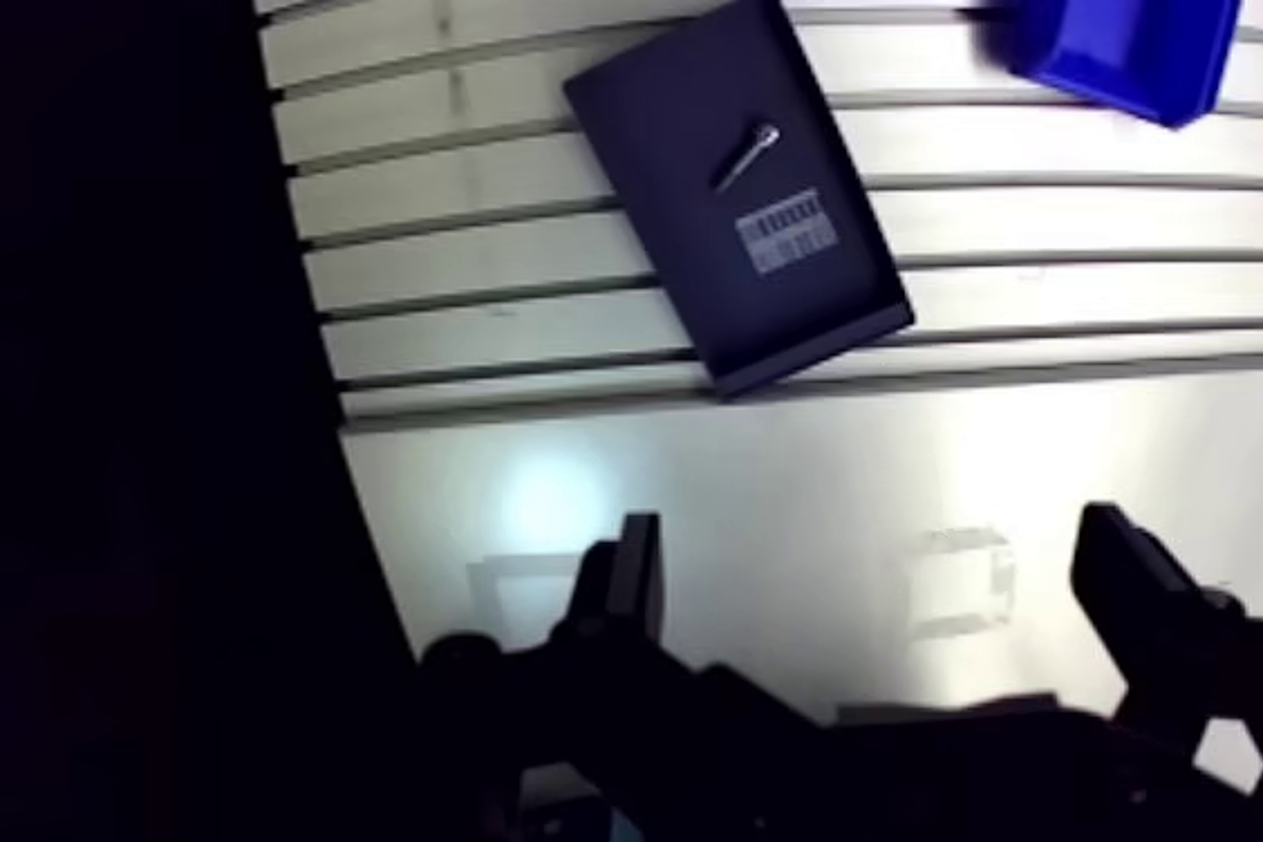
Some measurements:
How long is the pale printed label, measured along its longest visible side?
1: 0.036 m 2: 0.052 m
2
Would the pale printed label go between two walls 0.023 m apart?
1: Yes 2: No
2
Identify whichever of the open-topped blue plastic bin and the slotted aluminium table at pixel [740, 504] lies farther from the camera.
1: the slotted aluminium table 2: the open-topped blue plastic bin
1
